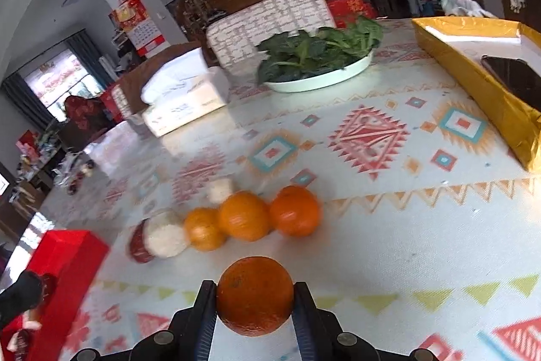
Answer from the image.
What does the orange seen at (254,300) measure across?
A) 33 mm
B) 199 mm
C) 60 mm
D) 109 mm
A) 33 mm
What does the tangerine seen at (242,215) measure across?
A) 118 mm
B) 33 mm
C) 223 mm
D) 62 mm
B) 33 mm
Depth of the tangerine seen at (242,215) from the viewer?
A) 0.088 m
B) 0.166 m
B) 0.166 m
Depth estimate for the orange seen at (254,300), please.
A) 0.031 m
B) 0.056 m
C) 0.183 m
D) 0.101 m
D) 0.101 m
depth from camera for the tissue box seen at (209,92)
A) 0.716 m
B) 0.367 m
B) 0.367 m
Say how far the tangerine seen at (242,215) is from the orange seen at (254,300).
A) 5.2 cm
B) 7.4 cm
B) 7.4 cm
